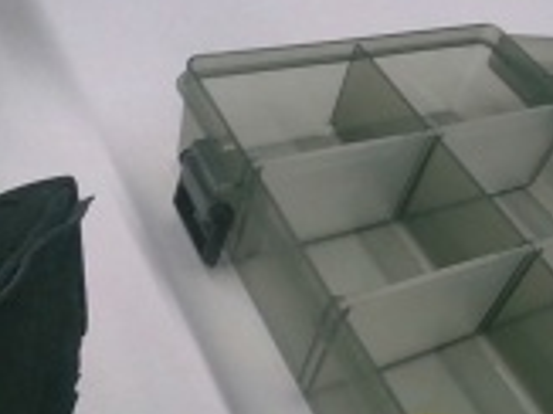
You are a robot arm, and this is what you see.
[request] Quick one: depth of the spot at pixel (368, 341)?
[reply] approximately 19.4 centimetres
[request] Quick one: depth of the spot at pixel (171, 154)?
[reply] approximately 26.0 centimetres
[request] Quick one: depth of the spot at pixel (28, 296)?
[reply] approximately 7.3 centimetres
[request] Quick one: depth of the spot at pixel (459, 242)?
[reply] approximately 22.9 centimetres
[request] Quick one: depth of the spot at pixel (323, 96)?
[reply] approximately 26.6 centimetres
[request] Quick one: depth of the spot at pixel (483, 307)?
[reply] approximately 21.4 centimetres
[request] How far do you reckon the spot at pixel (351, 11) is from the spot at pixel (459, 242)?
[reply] approximately 16.4 centimetres
